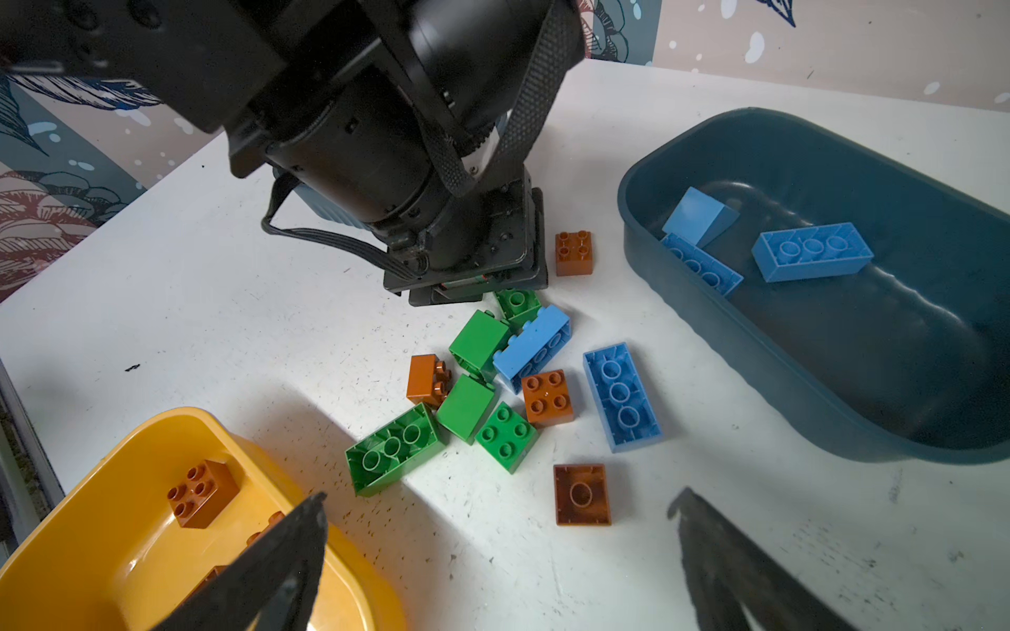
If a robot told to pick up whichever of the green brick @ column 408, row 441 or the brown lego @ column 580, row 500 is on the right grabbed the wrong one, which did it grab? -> The green brick
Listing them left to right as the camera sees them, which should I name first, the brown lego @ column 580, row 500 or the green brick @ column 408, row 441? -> The green brick
